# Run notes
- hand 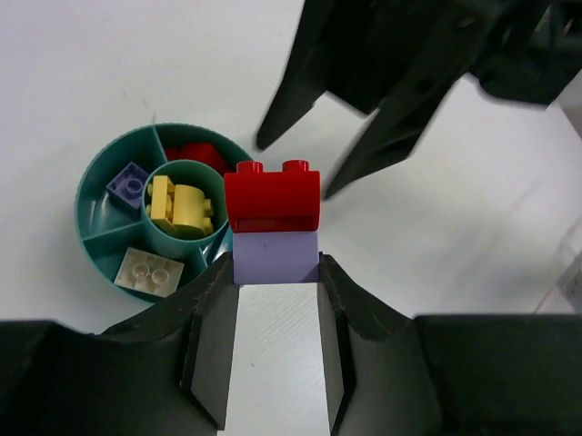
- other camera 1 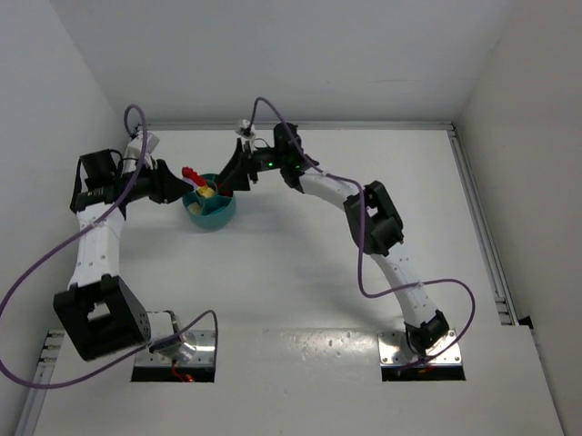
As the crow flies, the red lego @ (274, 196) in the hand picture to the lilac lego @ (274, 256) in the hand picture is 2.3 cm.
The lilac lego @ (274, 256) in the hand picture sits 13.0 cm from the camera.
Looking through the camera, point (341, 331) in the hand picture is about 7.5 cm away.
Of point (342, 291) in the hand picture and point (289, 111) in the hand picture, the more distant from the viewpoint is point (289, 111) in the hand picture.
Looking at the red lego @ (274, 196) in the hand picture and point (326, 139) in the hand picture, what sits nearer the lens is the red lego @ (274, 196) in the hand picture.
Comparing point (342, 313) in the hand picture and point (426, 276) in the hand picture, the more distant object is point (426, 276) in the hand picture.
